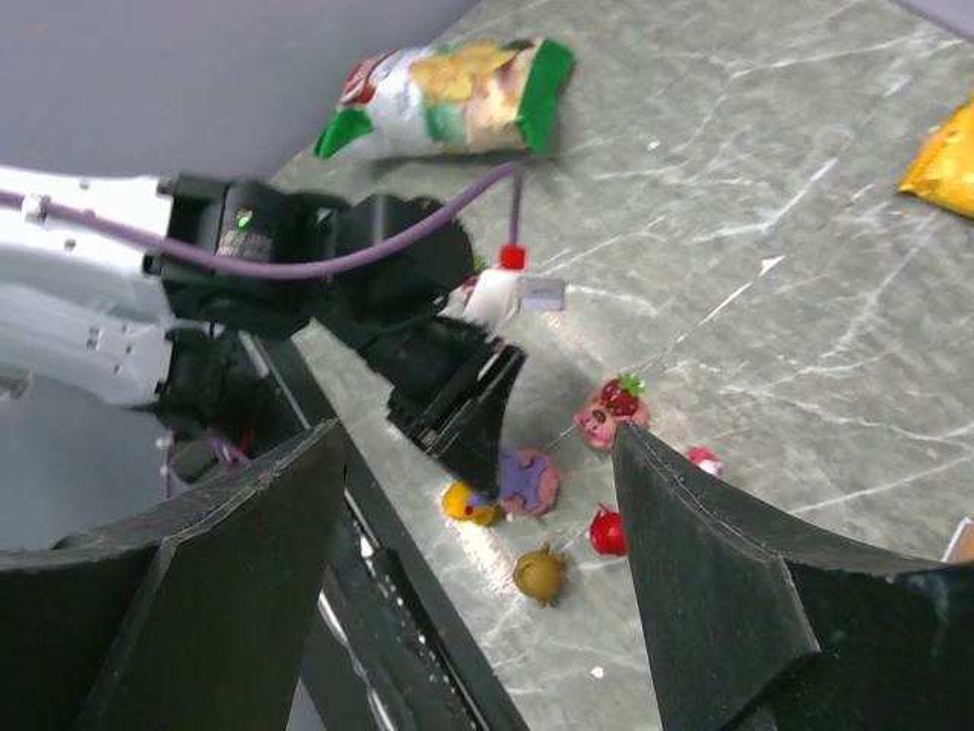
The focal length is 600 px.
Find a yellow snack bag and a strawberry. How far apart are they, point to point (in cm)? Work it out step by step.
Yellow snack bag: pixel (938, 178), depth ~ 50.5 cm
Strawberry: pixel (620, 395), depth ~ 49.3 cm
Offset across the image ~ 33.1 cm
Depth offset = 50.5 - 49.3 = 1.2 cm
Distance = sqrt(offset across the image**2 + depth offset**2) = sqrt(33.1**2 + 1.2**2) = 33.1 cm
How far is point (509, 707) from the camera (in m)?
0.492
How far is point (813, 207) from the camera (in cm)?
55.2
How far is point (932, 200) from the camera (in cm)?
51.6
